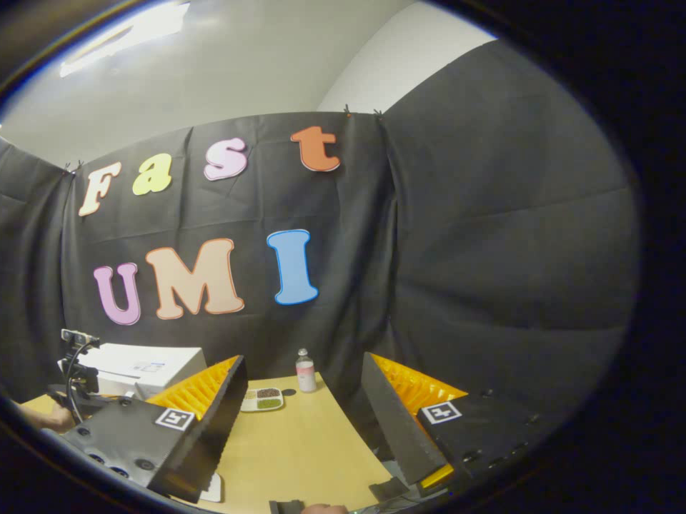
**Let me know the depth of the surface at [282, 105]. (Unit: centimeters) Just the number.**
191.8

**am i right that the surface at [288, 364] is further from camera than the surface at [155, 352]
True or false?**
True.

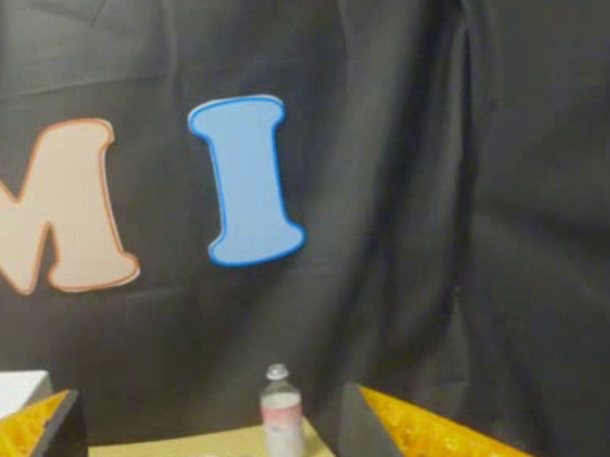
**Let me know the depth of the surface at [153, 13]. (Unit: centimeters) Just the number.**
78.0

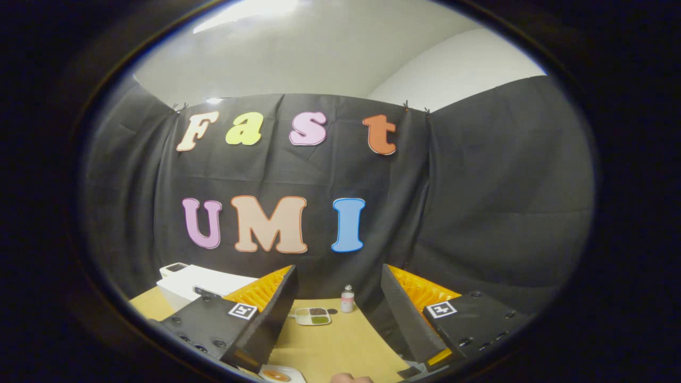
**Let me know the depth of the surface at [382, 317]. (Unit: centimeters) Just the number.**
84.8

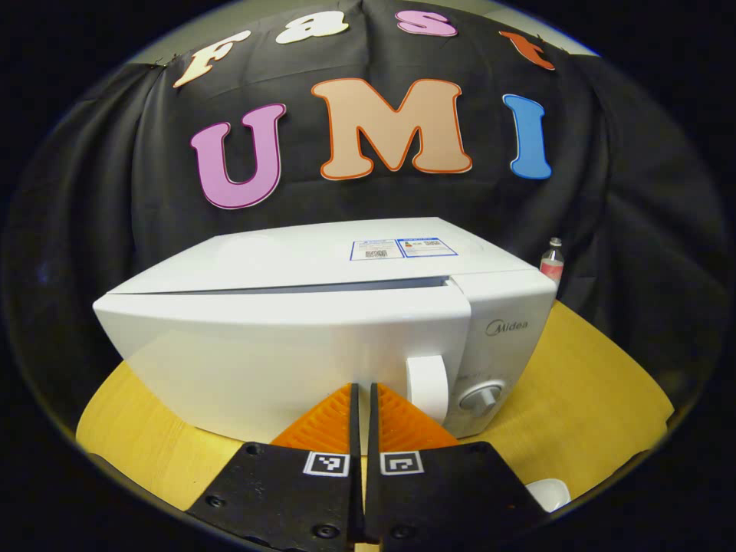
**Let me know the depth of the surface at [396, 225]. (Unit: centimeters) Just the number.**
29.2

